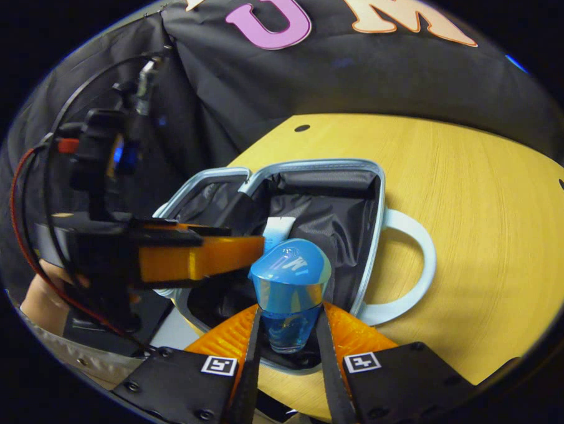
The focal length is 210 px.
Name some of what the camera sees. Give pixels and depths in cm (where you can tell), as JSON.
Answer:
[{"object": "open suitcase", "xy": [376, 194]}, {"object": "blue bottle", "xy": [288, 288], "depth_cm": 10.0}]

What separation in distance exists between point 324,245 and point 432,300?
7.47 inches

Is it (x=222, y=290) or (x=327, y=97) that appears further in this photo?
(x=327, y=97)

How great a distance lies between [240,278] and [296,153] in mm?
400

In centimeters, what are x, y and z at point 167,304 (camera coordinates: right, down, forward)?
(-72.0, 64.4, 98.3)

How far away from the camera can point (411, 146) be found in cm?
38.5

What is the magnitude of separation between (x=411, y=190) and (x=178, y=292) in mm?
422

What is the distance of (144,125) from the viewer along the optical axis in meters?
0.665

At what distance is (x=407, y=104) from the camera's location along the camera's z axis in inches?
17.12

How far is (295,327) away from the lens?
11.5 centimetres

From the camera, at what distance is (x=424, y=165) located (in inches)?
13.16

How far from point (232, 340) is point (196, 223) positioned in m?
0.335

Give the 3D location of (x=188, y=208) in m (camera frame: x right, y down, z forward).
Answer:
(-0.220, -0.010, 0.438)

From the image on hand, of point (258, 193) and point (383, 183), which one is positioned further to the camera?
point (258, 193)

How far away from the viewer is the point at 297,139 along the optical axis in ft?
1.923

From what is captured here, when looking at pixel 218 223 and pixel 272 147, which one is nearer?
pixel 218 223

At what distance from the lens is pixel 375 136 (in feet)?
1.508

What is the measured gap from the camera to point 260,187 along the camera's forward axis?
1.226 feet
